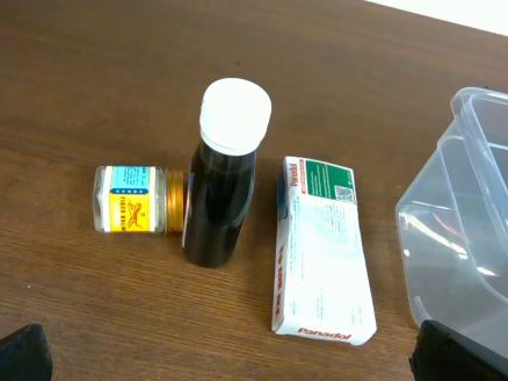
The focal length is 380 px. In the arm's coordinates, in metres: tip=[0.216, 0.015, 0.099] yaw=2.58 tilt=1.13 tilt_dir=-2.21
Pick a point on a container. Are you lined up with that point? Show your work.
Container: pixel (501, 208)
Spot straight below the gripper: below the picture
Error right in the picture ~ 0.130 m
Error up in the picture ~ 0.077 m
Picture right, in the arm's axes = (cos(yaw), sin(yaw)) = (cos(2.58), sin(2.58)) = (-0.846, 0.533)
Picture up, in the arm's axes = (-sin(yaw), cos(yaw)) = (-0.533, -0.846)
Move = error right * picture right + error up * picture up = 0.130 * (-0.846, 0.533) + 0.077 * (-0.533, -0.846) = (-0.151, 0.004) m
New position = tip + move = (0.216, 0.015) + (-0.151, 0.004) = (0.065, 0.019) m
Length of the move = sqrt((-0.151)**2 + 0.004**2) = 0.151 m
Lined up (within 0.02 m)? 0.151 >= 0.02, so no
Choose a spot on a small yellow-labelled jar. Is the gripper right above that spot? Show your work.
Small yellow-labelled jar: pixel (137, 191)
Spot straight below the gripper: below the picture
Error right in the picture ~ -0.043 m
Error up in the picture ~ 0.105 m
Picture right, in the arm's axes = (cos(yaw), sin(yaw)) = (cos(2.58), sin(2.58)) = (-0.846, 0.533)
Picture up, in the arm's axes = (-sin(yaw), cos(yaw)) = (-0.533, -0.846)
Move = error right * picture right + error up * picture up = -0.043 * (-0.846, 0.533) + 0.105 * (-0.533, -0.846) = (-0.020, -0.112) m
New position = tip + move = (0.216, 0.015) + (-0.020, -0.112) = (0.196, -0.097) m
Length of the move = sqrt((-0.020)**2 + (-0.112)**2) = 0.114 m
Lined up (within 0.02 m)? 0.114 >= 0.02, so no
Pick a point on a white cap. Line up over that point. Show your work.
White cap: pixel (236, 108)
Spot straight below the gripper: below the picture
Error right in the picture ~ 0.001 m
Error up in the picture ~ 0.101 m
Picture right, in the arm's axes = (cos(yaw), sin(yaw)) = (cos(2.58), sin(2.58)) = (-0.846, 0.533)
Picture up, in the arm's axes = (-sin(yaw), cos(yaw)) = (-0.533, -0.846)
Move = error right * picture right + error up * picture up = 0.001 * (-0.846, 0.533) + 0.101 * (-0.533, -0.846) = (-0.055, -0.085) m
New position = tip + move = (0.216, 0.015) + (-0.055, -0.085) = (0.161, -0.070) m
Length of the move = sqrt((-0.055)**2 + (-0.085)**2) = 0.101 m
Lined up before moving (within 0.02 m)? 0.101 >= 0.02, so no
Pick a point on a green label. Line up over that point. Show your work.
Green label: pixel (331, 185)
Spot straight below the gripper: below the picture
Error right in the picture ~ 0.080 m
Error up in the picture ~ 0.140 m
Picture right, in the arm's axes = (cos(yaw), sin(yaw)) = (cos(2.58), sin(2.58)) = (-0.846, 0.533)
Picture up, in the arm's axes = (-sin(yaw), cos(yaw)) = (-0.533, -0.846)
Move = error right * picture right + error up * picture up = 0.080 * (-0.846, 0.533) + 0.140 * (-0.533, -0.846) = (-0.142, -0.076) m
New position = tip + move = (0.216, 0.015) + (-0.142, -0.076) = (0.074, -0.061) m
Length of the move = sqrt((-0.142)**2 + (-0.076)**2) = 0.161 m
Lined up before moving (within 0.02 m)? 0.161 >= 0.02, so no
